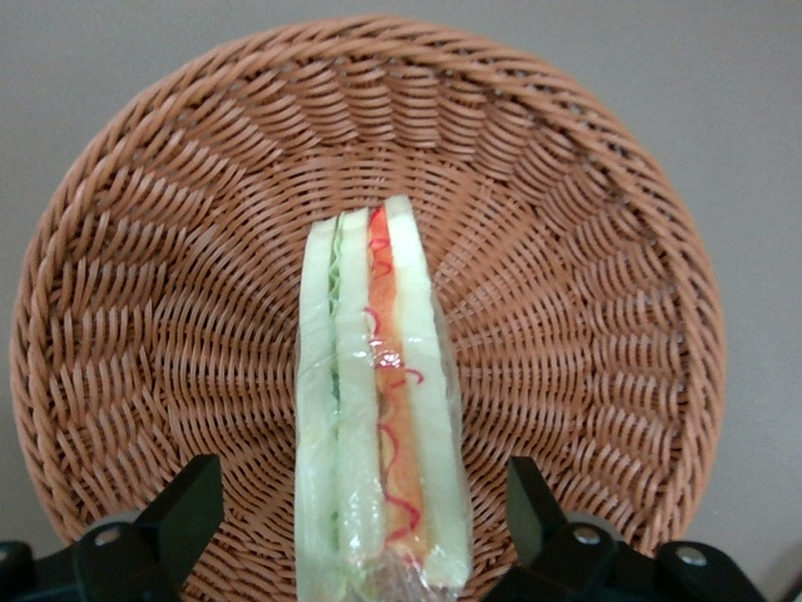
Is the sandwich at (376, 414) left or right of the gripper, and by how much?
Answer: right by 0.004 m
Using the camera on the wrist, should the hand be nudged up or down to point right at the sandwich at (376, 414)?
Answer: up
